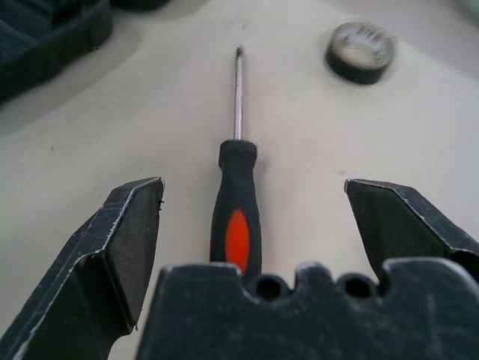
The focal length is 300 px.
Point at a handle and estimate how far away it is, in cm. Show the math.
Position in the image: (239, 217)
Edge pixels: (214, 210), (257, 210)
Apparent size = 257 - 214 = 43 px
True size ≈ 2.2 cm
Depth = focal length × true size / apparent size = 300 × 2.2 / 43 = 15.3 cm
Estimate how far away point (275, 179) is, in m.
0.18
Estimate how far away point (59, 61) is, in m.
0.19
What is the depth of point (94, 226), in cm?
6.5
